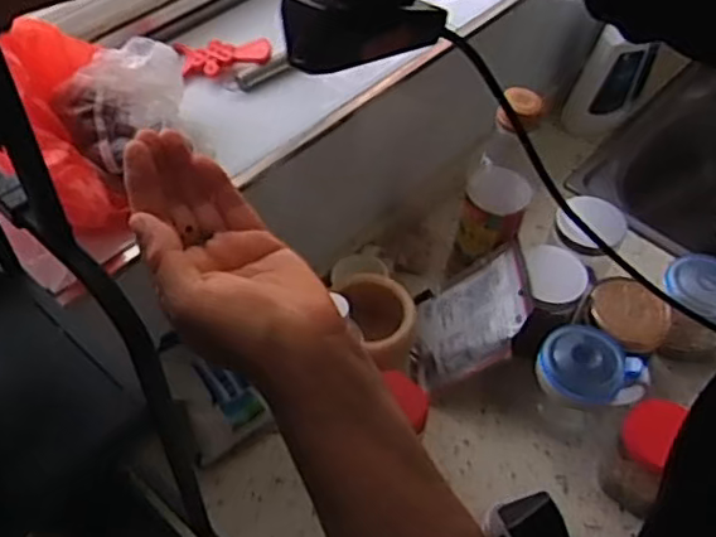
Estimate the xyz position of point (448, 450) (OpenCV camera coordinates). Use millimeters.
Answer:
(93, 188, 778)

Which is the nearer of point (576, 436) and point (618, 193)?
point (576, 436)

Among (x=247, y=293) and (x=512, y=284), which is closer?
(x=247, y=293)

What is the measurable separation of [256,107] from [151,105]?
13.6 cm

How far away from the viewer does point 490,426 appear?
0.80 meters

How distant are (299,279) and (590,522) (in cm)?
49.4

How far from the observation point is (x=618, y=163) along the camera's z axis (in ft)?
3.36

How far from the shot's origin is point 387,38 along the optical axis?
0.32 m

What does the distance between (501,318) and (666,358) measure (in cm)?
22.3

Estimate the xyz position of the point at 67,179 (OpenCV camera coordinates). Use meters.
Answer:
(-0.215, -0.066, 0.559)

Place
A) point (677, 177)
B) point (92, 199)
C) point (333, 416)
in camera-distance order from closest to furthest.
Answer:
point (333, 416), point (92, 199), point (677, 177)

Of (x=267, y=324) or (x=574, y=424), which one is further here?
(x=574, y=424)

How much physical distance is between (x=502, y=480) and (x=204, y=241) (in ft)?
1.58

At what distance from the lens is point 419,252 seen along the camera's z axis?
940 millimetres

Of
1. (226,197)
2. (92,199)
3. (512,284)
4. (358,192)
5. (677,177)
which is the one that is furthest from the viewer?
(677,177)

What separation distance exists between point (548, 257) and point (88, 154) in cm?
46.6

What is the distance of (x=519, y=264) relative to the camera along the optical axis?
0.79 meters

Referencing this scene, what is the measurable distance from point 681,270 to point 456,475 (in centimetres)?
32.7

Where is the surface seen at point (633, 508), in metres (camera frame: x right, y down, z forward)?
(0.273, 0.238, 0.748)

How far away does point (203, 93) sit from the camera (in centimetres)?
73.9

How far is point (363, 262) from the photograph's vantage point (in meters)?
0.85

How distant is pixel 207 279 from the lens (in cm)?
37.2

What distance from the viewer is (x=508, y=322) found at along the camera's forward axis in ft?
2.51
